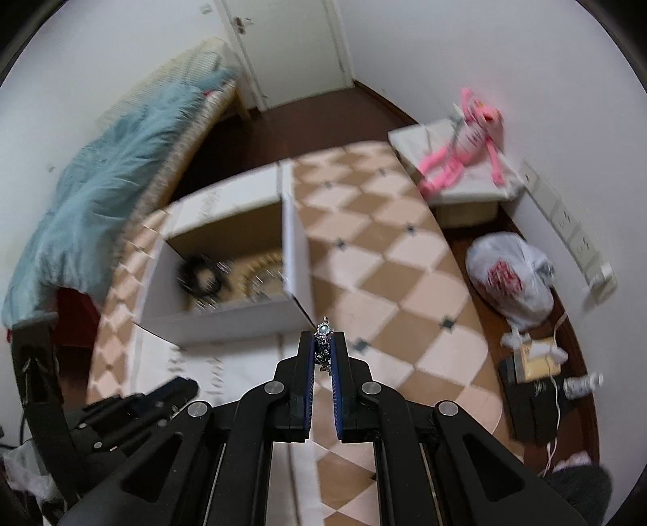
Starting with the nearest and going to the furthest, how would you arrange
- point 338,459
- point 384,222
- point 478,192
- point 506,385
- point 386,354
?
point 338,459 → point 386,354 → point 384,222 → point 506,385 → point 478,192

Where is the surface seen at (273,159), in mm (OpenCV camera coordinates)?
(-286, -687, 1345)

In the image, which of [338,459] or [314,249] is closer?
[338,459]

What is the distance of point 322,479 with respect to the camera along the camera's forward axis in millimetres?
159

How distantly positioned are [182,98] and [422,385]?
153.1cm

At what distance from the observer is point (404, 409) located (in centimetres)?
6.4

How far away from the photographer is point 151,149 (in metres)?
0.596

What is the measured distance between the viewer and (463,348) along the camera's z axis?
0.629 ft

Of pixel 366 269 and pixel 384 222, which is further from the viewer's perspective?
pixel 384 222

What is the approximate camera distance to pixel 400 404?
2.62 inches

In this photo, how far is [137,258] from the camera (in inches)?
15.36

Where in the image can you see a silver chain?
(324, 348)

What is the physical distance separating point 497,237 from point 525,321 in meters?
0.258

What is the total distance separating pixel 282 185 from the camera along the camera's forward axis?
38.3 centimetres

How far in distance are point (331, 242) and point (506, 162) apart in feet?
2.293

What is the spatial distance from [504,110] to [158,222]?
96.6 cm

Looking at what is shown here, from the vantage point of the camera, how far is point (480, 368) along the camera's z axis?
177mm

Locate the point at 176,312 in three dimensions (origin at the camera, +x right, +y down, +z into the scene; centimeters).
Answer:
(-18.3, 4.6, 27.3)
